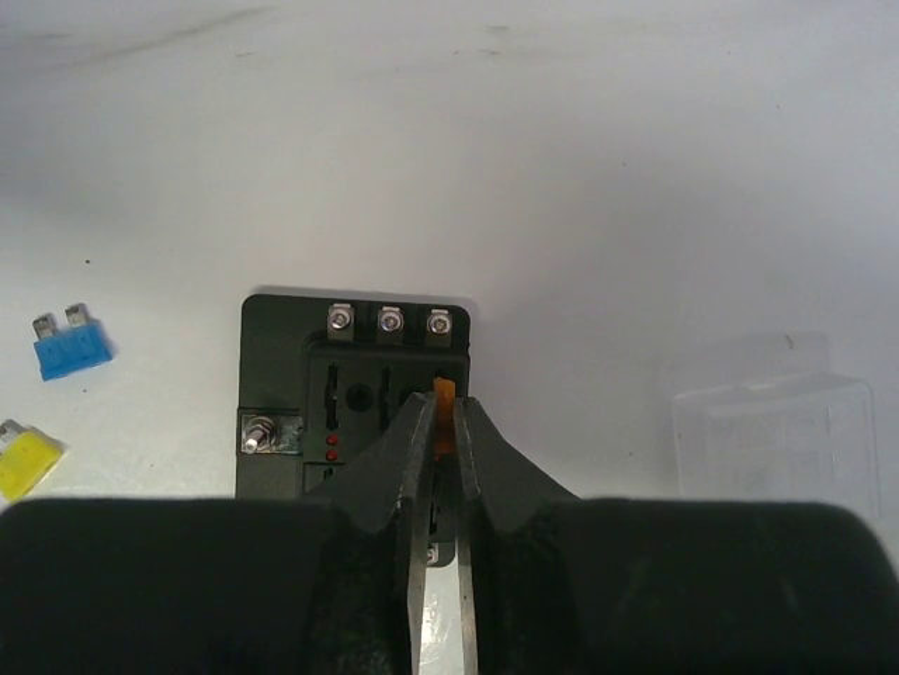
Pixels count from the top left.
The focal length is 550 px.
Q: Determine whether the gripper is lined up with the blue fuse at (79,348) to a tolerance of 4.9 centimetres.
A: No
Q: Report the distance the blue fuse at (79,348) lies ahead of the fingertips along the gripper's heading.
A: Approx. 2.3 centimetres
